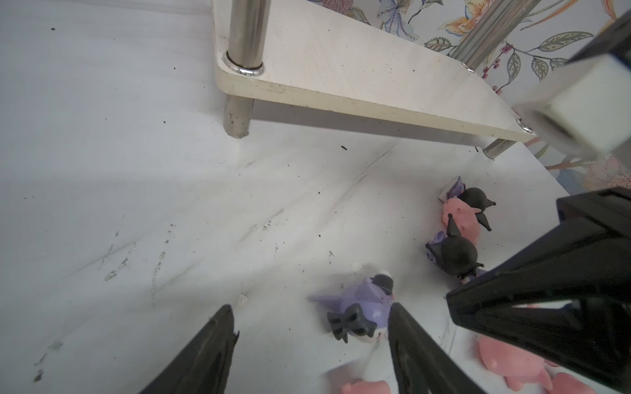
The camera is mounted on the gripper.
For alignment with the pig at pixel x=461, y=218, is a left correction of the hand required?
No

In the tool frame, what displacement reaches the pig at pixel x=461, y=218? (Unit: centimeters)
Right 16.5 centimeters, then down 4.5 centimeters, then forward 13.9 centimeters

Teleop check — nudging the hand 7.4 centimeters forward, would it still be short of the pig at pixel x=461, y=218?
Yes

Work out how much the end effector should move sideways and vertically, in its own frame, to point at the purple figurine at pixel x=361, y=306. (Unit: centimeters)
Right 3.1 centimeters, then down 3.2 centimeters

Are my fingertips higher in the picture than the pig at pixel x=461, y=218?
No

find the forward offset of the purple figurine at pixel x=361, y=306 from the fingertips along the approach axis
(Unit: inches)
1.2 inches

